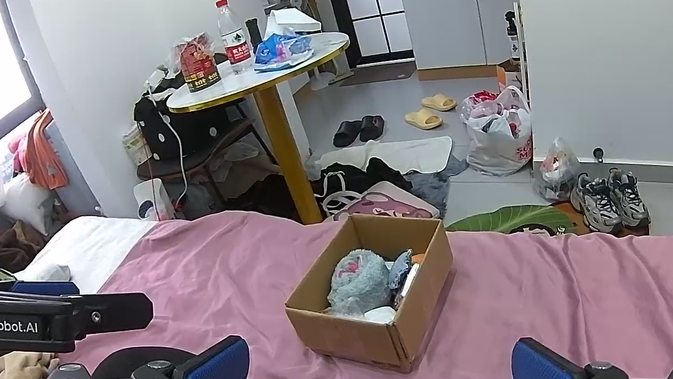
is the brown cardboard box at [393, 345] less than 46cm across Yes.
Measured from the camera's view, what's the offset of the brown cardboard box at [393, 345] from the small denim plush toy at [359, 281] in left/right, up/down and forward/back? 4.3cm to the right, 6.6cm down and 9.9cm back.
